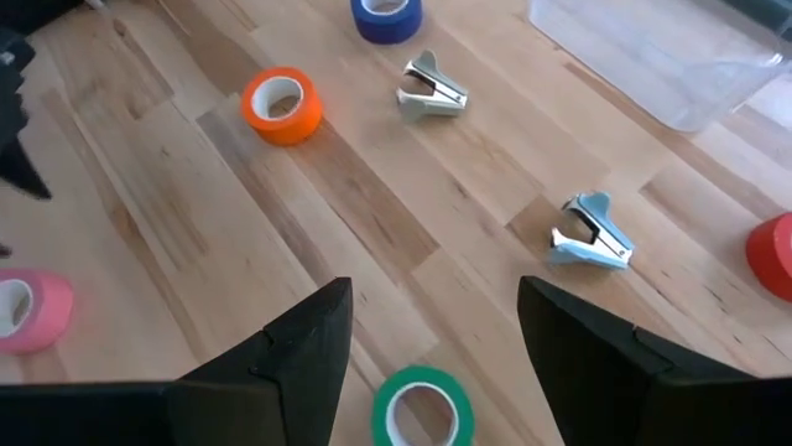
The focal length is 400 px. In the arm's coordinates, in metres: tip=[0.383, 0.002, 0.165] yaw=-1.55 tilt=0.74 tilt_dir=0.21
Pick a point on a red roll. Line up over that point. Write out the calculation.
Red roll: at (769, 247)
Where the gripper would land: (464, 342)
Offset right in the picture ≈ 0.194 m
Offset up in the picture ≈ 0.054 m
Picture right, in the arm's axes = (cos(yaw), sin(yaw)) = (cos(-1.55), sin(-1.55)) = (0.021, -1.000)
Picture up, in the arm's axes = (-sin(yaw), cos(yaw)) = (1.000, 0.021)
Move = offset right × picture right + offset up × picture up = 0.194 × (0.021, -1.000) + 0.054 × (1.000, 0.021) = (0.058, -0.193) m
New position = tip + move = (0.383, 0.002) + (0.058, -0.193) = (0.441, -0.191) m
Length of the move = √(0.058² + (-0.193)²) = 0.202 m
Lined up to begin with (within 0.02 m)? 0.202 ≥ 0.02, so no
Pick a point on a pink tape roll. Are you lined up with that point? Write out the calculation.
Pink tape roll: at (37, 295)
Where the gripper would land: (464, 342)
Offset right in the picture ≈ -0.306 m
Offset up in the picture ≈ 0.032 m
Picture right, in the arm's axes = (cos(yaw), sin(yaw)) = (cos(-1.55), sin(-1.55)) = (0.021, -1.000)
Picture up, in the arm's axes = (-sin(yaw), cos(yaw)) = (1.000, 0.021)
Move = offset right × picture right + offset up × picture up = -0.306 × (0.021, -1.000) + 0.032 × (1.000, 0.021) = (0.026, 0.307) m
New position = tip + move = (0.383, 0.002) + (0.026, 0.307) = (0.409, 0.309) m
Length of the move = √(0.026² + 0.307²) = 0.308 m
Lined up (within 0.02 m)? 0.308 ≥ 0.02, so no
